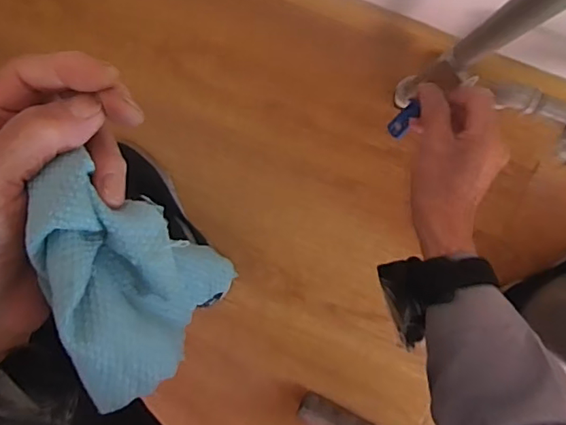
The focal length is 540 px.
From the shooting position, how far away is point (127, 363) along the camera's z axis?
0.233 meters

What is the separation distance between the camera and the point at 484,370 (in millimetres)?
393

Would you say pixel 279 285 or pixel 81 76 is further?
pixel 279 285

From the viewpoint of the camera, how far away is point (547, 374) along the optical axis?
0.379m

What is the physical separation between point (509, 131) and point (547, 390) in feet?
1.344

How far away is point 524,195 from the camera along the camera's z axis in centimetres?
71.0

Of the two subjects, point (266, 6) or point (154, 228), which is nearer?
point (154, 228)

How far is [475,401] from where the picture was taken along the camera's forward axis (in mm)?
385

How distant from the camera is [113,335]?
229 millimetres

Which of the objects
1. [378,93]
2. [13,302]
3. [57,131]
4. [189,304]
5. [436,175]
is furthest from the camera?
[378,93]

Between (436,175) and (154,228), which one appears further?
(436,175)

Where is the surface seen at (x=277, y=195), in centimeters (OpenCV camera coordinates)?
(-0.9, -2.5, 74.4)

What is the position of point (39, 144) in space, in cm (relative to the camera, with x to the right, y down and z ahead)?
(-10.4, -2.9, 22.3)

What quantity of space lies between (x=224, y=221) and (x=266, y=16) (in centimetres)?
29.2

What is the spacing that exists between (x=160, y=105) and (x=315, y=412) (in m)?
0.481

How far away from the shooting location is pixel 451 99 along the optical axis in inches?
18.19

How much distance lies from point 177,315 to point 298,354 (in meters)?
0.514

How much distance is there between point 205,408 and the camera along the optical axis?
2.544ft

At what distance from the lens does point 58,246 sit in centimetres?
22.5

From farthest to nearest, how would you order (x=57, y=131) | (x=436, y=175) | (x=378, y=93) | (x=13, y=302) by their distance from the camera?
(x=378, y=93)
(x=436, y=175)
(x=13, y=302)
(x=57, y=131)

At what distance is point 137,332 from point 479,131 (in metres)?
0.318

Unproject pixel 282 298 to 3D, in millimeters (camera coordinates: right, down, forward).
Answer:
(-2, 119, 766)

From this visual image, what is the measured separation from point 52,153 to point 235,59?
0.557 metres
